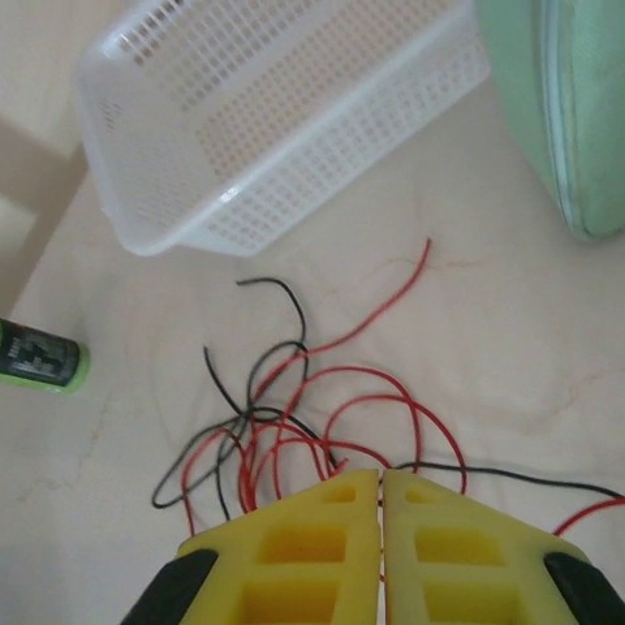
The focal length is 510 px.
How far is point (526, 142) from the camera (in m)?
0.294
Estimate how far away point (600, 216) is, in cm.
28.2
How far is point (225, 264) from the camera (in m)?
0.439
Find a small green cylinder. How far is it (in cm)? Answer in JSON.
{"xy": [1, 350], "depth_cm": 39.5}
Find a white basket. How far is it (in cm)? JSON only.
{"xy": [233, 113], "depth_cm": 49.3}
